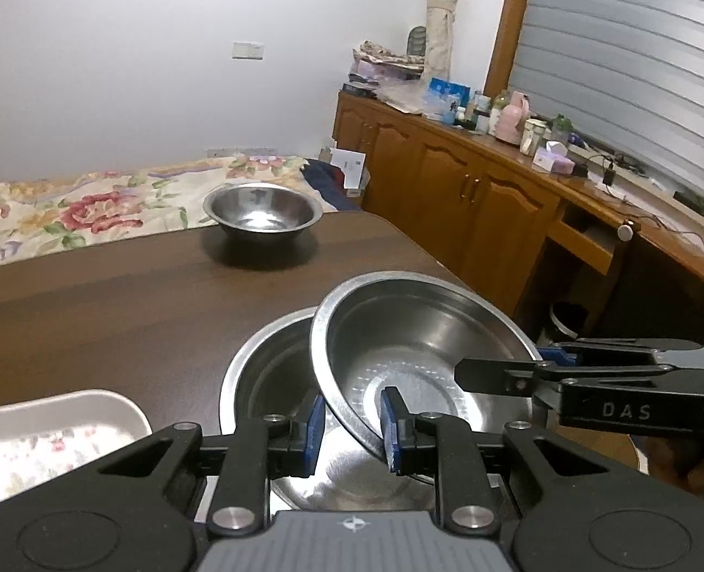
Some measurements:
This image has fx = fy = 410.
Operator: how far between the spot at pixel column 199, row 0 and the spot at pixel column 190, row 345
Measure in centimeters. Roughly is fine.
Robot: Around 197 cm.
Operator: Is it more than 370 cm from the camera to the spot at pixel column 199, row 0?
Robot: No.
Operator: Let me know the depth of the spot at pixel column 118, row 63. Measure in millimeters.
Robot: Around 1489 mm.
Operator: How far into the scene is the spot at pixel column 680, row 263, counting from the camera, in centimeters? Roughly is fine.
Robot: Around 52 cm.
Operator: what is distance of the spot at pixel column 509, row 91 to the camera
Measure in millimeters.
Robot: Around 1665 mm.
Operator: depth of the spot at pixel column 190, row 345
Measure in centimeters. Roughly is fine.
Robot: Around 29 cm.
